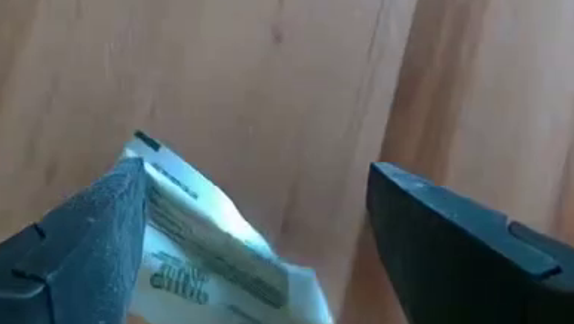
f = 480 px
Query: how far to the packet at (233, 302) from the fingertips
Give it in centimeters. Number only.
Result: 2.8
